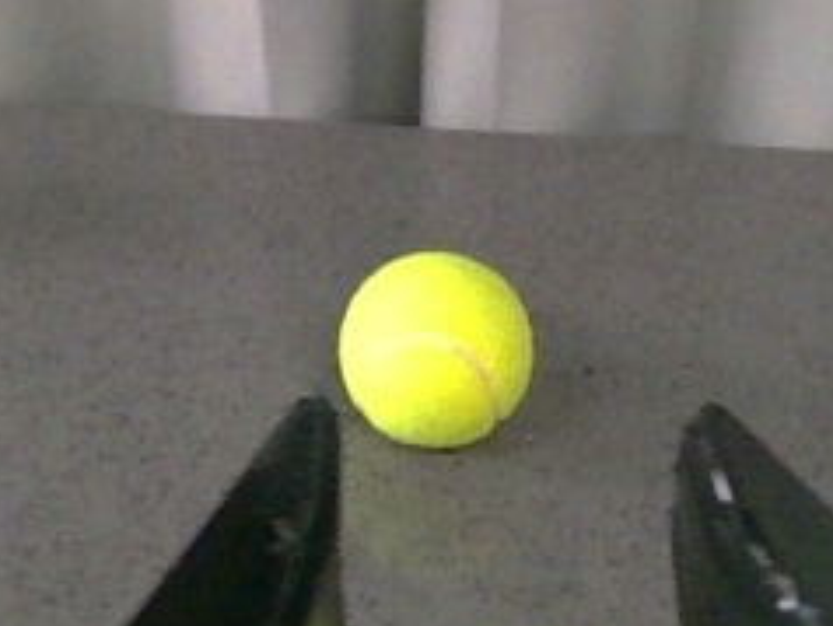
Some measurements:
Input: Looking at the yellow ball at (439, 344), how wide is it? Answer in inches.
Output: 2.6 inches
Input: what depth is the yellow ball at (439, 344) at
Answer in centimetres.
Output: 46.7 centimetres
